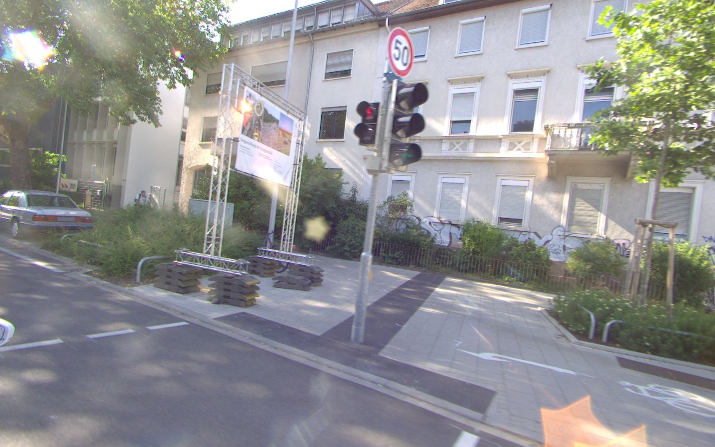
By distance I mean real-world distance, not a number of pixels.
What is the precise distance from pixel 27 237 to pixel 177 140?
24544 millimetres

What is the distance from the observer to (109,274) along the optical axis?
766cm

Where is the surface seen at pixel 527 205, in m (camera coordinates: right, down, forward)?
(6.80, -1.10, 14.85)

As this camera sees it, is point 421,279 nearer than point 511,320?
No

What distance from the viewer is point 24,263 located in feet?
25.9

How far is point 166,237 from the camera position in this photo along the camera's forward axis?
8.41 metres

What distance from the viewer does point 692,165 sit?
6716 mm

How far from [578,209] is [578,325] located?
27.9 ft

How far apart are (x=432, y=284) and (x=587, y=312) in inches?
191

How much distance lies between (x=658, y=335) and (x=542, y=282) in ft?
22.8

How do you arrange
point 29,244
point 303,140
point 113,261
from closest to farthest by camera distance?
1. point 113,261
2. point 303,140
3. point 29,244

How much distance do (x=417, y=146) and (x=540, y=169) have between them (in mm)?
11950

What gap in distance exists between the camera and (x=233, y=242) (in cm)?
1002

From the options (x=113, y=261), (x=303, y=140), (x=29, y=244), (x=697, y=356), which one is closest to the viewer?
(x=697, y=356)

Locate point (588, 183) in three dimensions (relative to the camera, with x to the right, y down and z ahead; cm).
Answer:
(861, -180, 1380)

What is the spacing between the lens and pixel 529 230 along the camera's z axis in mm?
14717

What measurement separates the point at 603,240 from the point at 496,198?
161 inches

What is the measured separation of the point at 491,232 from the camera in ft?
44.8

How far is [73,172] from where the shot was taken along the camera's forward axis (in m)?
34.0

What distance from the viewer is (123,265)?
293 inches

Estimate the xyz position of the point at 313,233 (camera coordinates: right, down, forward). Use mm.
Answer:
(-1829, -8, 14672)

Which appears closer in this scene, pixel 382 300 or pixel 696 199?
pixel 382 300

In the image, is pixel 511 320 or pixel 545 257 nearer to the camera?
pixel 511 320
